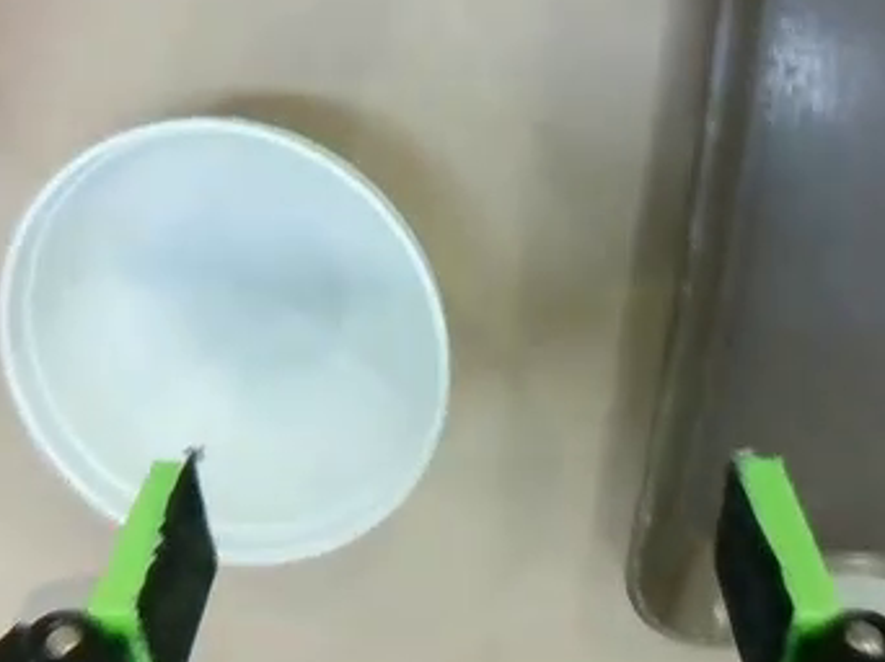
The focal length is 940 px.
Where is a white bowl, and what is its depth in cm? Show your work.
Location: (226, 334)
Edges: (5, 251), (443, 419)
Span in the image = √((443 − 5)² + (419 − 251)²) = 469 px
Physical span ≈ 12.2 cm
Depth = focal length × physical span / span in the image = 940 × 12.2 / 469 = 24.5 cm
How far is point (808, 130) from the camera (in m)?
0.237
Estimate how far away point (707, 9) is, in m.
0.235
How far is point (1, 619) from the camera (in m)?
0.298
